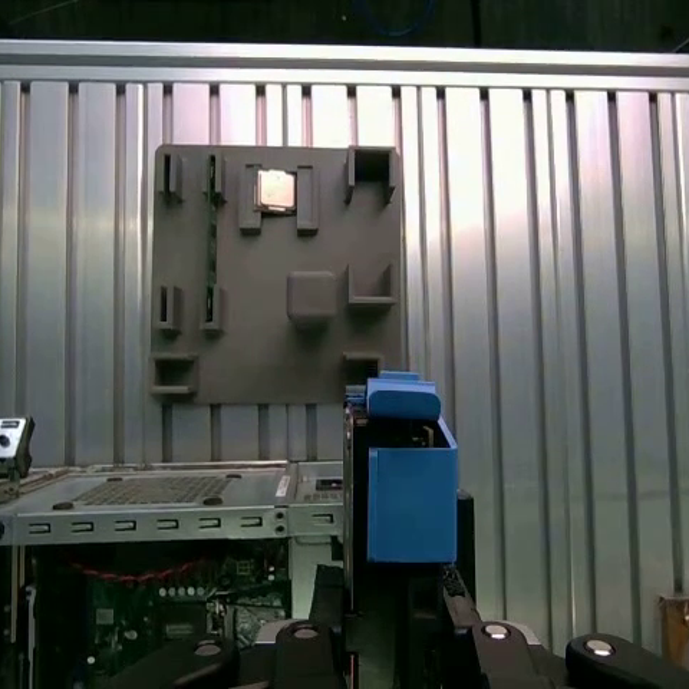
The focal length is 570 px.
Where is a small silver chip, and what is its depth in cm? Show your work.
Pixel: (276, 187)
Opposite edges: (275, 170), (275, 211)
Size in pixels = 211 - 170 = 41 px
Real size: about 3.5 cm
Depth = focal length * real size / size in pixels = 570 * 3.5 / 41 = 48.7 cm
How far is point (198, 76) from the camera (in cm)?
48.5
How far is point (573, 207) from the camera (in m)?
0.507
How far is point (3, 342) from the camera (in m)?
0.460
